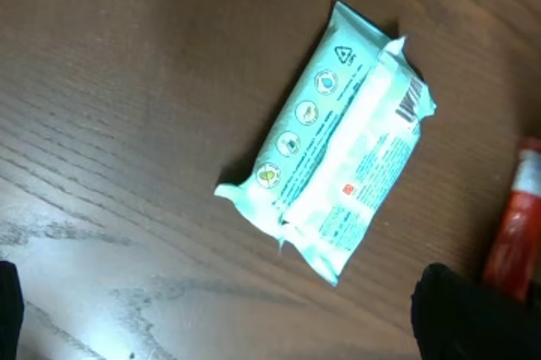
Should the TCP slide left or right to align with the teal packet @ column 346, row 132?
right
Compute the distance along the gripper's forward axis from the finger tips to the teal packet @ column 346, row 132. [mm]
154 mm
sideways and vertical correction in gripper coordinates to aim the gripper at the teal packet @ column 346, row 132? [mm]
69 mm to the right and 46 mm down
